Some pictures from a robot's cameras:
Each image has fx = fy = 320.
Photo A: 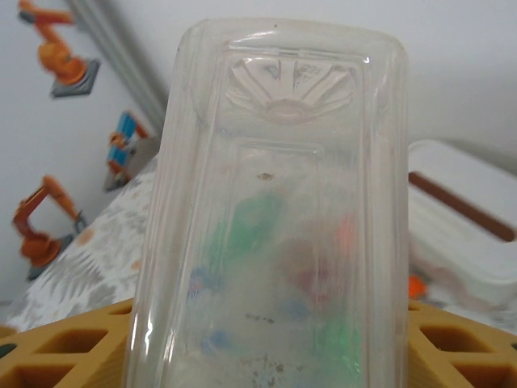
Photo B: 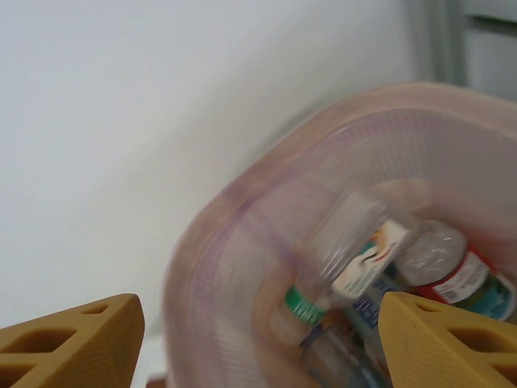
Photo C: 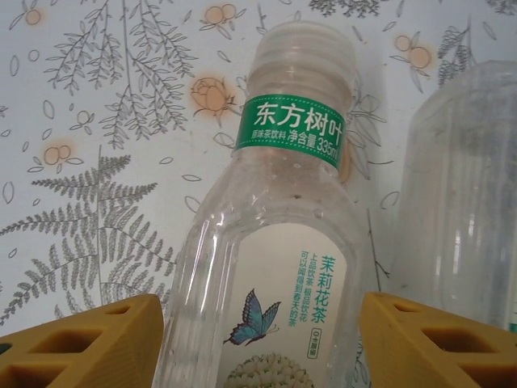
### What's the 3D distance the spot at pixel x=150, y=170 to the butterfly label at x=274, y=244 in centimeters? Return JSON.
{"value_cm": 9.0}

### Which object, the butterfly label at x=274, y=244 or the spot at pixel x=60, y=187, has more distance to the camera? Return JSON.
{"value": "spot at pixel x=60, y=187"}

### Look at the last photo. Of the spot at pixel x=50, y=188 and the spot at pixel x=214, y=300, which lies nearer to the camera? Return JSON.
{"value": "spot at pixel x=214, y=300"}

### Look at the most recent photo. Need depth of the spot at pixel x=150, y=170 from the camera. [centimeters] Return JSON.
{"value_cm": 15.3}

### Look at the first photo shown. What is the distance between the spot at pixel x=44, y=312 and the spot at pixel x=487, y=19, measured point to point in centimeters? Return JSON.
{"value_cm": 76.5}

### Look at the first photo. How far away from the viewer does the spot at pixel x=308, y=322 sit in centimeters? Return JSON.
{"value_cm": 6.6}

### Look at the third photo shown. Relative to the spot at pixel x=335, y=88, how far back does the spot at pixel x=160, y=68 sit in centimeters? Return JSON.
{"value_cm": 4.7}

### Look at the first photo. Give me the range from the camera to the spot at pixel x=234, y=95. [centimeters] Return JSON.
{"value_cm": 8.0}

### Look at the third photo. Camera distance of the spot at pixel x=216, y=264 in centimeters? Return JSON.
{"value_cm": 8.8}

